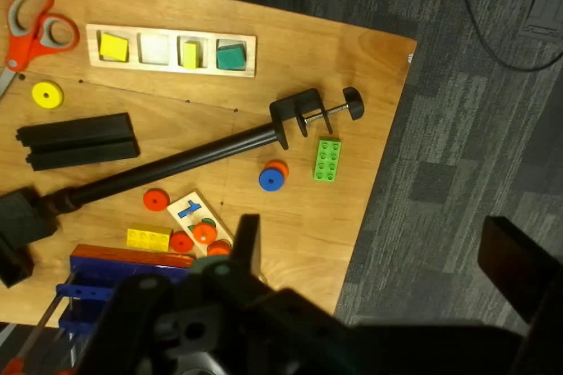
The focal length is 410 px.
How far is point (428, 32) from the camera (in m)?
1.370
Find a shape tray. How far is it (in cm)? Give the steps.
Position in the image: (130, 65)
Edge pixels: (87, 45), (255, 57)
Size in pixels = sqrt((255 - 87)^2 + (57 - 45)^2) = 168 px
Actual size ≈ 22.1 cm
Depth = focal length * actual size / size in pixels = 410 * 22.1 / 168 = 53.9 cm
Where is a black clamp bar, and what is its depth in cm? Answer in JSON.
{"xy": [175, 164], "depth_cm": 58.9}
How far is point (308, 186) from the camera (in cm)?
64.5
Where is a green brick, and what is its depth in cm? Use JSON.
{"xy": [327, 160], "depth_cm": 60.5}
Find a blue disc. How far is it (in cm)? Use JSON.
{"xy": [271, 179], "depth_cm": 61.7}
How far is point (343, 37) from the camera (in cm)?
54.9
